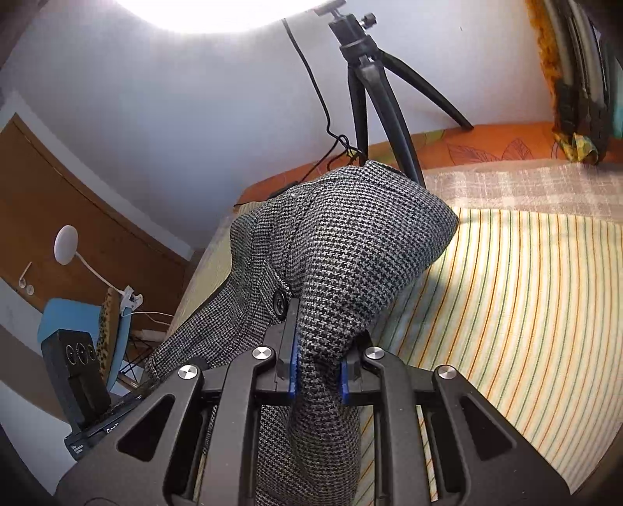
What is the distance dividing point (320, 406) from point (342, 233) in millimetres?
71

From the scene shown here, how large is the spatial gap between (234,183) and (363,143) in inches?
16.02

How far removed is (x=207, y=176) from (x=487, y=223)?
2.076 ft

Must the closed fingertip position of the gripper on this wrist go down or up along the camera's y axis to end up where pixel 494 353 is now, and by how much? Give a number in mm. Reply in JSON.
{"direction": "down", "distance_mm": 30}

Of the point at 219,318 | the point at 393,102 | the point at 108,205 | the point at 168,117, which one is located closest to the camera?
the point at 393,102

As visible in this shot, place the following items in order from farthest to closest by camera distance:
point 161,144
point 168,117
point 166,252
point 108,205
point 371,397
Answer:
1. point 166,252
2. point 108,205
3. point 161,144
4. point 168,117
5. point 371,397

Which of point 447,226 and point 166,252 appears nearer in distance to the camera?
point 447,226

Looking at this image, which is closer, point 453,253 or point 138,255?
point 453,253

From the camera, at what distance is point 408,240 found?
9.4 centimetres

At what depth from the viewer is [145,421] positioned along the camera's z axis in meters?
0.043

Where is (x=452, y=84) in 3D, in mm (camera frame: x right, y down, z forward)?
(156, -181, 188)

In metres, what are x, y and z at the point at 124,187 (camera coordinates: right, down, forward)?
(-1.035, -0.329, 0.998)

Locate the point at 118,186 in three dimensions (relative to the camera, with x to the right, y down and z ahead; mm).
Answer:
(-1144, -356, 1043)

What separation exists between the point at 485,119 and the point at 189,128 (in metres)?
0.535

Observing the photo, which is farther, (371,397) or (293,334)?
(293,334)

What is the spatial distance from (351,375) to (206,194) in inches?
29.08

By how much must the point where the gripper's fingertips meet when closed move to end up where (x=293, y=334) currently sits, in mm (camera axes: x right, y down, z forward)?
(-8, -2, -39)

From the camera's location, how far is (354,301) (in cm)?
8.8

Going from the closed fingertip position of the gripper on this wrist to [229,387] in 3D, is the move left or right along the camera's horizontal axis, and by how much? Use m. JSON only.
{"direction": "left", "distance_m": 0.026}

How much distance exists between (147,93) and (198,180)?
312 millimetres

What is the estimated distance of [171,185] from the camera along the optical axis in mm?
732

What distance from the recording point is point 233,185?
1.925 ft

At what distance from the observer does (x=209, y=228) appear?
0.983m

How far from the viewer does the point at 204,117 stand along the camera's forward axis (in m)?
0.386

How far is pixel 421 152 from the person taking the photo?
0.831 feet

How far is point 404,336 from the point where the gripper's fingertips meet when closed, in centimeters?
7.4

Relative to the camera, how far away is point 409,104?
0.240 meters
